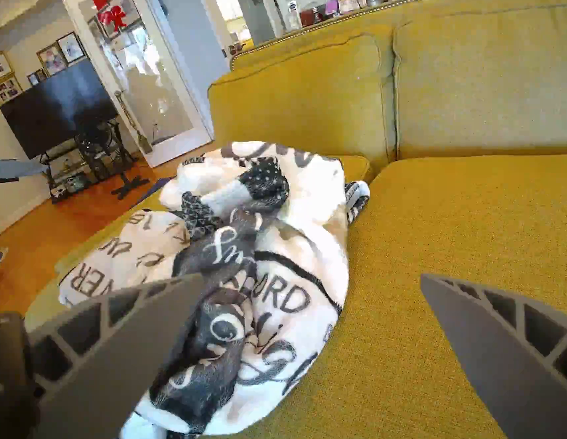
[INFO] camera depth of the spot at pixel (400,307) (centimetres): 33.6
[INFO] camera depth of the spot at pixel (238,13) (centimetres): 221.1
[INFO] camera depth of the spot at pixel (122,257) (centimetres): 42.5
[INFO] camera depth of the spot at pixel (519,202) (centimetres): 38.5
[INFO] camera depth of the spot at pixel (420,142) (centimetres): 68.7
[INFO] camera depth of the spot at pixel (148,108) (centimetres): 369.5
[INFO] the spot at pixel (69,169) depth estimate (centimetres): 433.4
